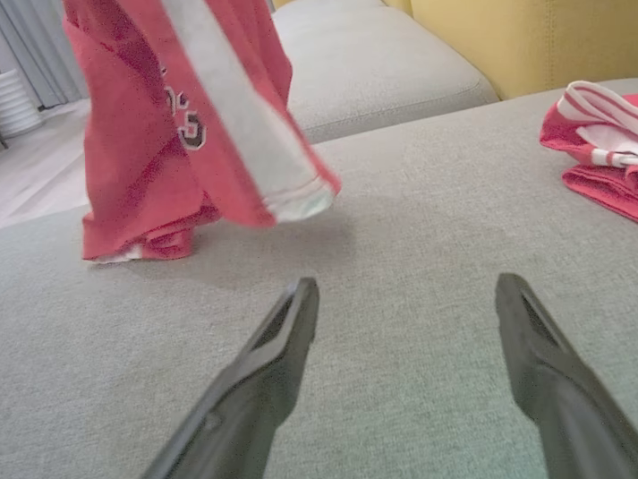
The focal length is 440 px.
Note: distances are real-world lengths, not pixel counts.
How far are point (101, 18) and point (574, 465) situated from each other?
300 mm

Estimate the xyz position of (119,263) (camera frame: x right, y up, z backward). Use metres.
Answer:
(-0.138, -0.018, -0.339)

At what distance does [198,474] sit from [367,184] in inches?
11.27

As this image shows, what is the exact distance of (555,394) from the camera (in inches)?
2.72

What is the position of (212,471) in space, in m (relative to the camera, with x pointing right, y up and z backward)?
(-0.015, -0.033, -0.065)

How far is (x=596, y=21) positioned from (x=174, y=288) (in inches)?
22.45

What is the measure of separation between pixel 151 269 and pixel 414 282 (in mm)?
181

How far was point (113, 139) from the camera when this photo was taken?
287 mm

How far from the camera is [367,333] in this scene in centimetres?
21.5

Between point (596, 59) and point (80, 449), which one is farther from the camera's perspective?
point (596, 59)

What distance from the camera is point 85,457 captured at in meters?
0.210

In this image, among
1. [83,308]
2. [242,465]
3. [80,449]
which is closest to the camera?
[242,465]

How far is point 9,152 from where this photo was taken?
2.887 meters

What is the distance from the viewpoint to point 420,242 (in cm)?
25.7

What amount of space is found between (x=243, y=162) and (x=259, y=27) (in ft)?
0.279

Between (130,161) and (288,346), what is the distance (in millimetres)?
242

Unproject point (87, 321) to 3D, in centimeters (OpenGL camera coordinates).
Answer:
(-13.6, -5.0, -28.9)

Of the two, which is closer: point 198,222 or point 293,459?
point 293,459

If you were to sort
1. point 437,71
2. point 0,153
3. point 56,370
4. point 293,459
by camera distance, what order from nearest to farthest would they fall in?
point 293,459, point 56,370, point 437,71, point 0,153

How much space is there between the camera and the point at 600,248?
0.212 m

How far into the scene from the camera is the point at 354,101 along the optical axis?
67.3 centimetres

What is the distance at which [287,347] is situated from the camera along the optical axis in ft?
0.289

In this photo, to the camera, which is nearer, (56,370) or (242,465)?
(242,465)
